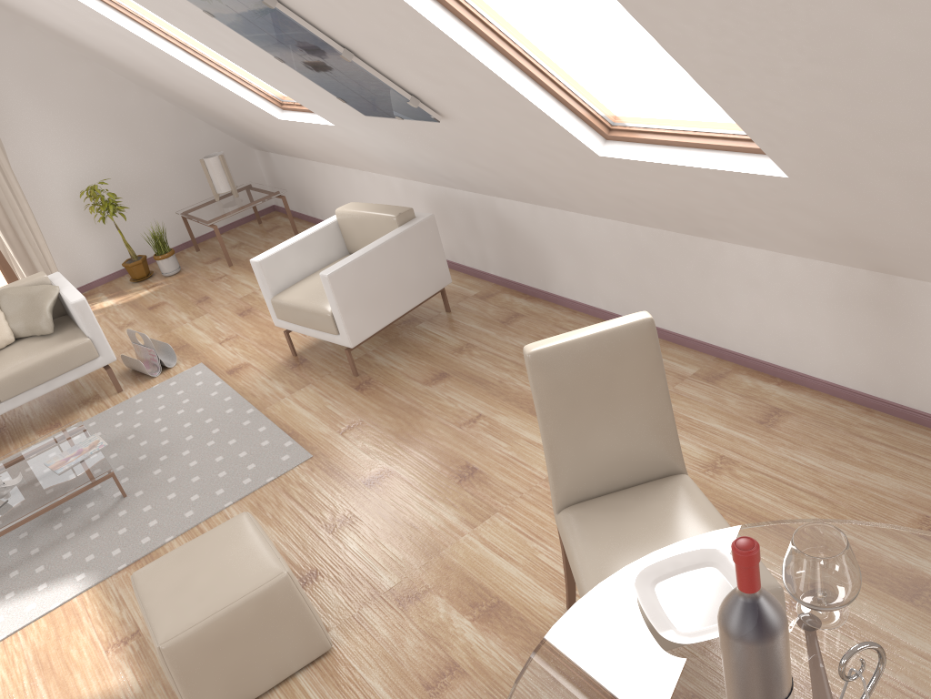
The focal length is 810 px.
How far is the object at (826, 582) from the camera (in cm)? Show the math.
Edge pixels: (821, 522), (822, 629)
True size ≈ 19.8 cm
Size in the image = √((822 − 821)² + (629 − 522)²) = 107 px
Distance from the camera = focal length × true size ÷ size in the image = 810 × 19.8 ÷ 107 = 149.9 cm
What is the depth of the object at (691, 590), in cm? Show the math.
Edge pixels: (635, 586), (736, 586)
True size ≈ 20.4 cm
Size in the image = 736 − 635 = 101 px
Distance from the camera = focal length × true size ÷ size in the image = 810 × 20.4 ÷ 101 = 163.6 cm
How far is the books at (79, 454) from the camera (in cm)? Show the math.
Edge pixels: (49, 469), (103, 439)
True size ≈ 30.6 cm
Size in the image = √((103 − 49)² + (469 − 439)²) = 62 px
Distance from the camera = focal length × true size ÷ size in the image = 810 × 30.6 ÷ 62 = 399.8 cm
